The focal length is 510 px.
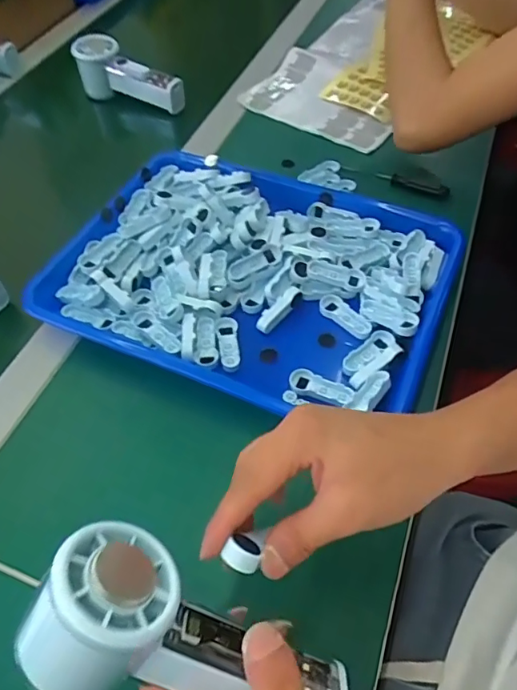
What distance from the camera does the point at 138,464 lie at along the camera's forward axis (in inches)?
15.50

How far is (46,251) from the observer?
114.2 centimetres

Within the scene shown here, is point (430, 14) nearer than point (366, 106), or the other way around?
point (430, 14)

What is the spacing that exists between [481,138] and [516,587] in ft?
1.358

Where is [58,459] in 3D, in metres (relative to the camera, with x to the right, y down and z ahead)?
(-0.150, 0.086, 0.384)

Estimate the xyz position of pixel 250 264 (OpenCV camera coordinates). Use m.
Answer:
(-0.007, -0.070, 0.447)

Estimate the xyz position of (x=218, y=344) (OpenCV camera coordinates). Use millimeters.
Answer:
(-32, 0, 417)

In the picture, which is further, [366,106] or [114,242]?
[366,106]

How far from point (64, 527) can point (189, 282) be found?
21.6 centimetres

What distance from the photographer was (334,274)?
43.5 cm

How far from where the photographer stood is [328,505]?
0.794 feet

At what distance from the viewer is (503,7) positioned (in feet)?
2.105

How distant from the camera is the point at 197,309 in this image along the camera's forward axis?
1.420 ft

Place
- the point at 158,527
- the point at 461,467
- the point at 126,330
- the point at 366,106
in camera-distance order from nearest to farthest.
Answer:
the point at 461,467, the point at 158,527, the point at 126,330, the point at 366,106

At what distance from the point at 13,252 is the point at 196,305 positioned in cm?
87.0

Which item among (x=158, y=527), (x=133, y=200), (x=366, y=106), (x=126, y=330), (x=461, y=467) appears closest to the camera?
(x=461, y=467)

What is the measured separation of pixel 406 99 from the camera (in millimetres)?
609

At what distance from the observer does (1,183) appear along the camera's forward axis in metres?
1.026

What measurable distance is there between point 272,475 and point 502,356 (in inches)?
23.00

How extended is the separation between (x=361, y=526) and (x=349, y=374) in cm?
17.2

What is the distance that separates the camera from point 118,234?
470mm

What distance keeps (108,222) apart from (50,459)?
224 millimetres
